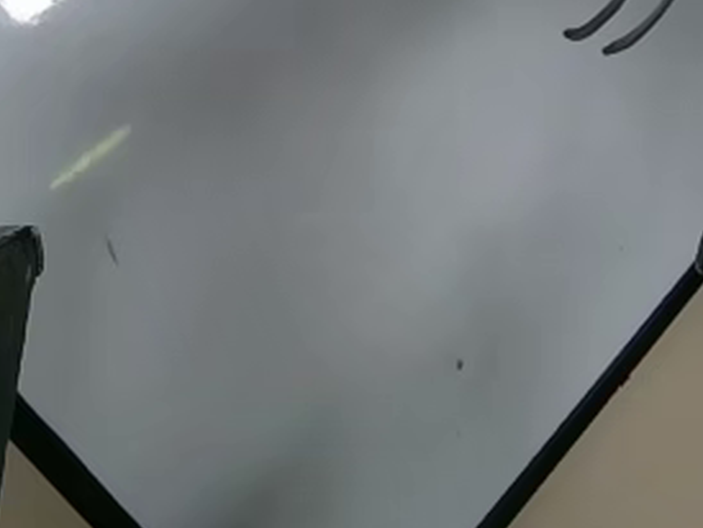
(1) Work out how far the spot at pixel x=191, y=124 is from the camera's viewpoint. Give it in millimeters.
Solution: Maybe 144 mm.
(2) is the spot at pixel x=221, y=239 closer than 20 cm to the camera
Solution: Yes
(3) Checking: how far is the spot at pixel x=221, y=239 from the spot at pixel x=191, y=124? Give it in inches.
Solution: They're about 0.7 in apart.
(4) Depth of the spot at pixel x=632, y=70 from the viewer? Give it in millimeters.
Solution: Roughly 179 mm from the viewpoint.
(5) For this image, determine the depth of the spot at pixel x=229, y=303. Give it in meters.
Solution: 0.144 m, roughly.
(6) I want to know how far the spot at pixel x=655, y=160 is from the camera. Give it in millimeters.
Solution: Roughly 180 mm.
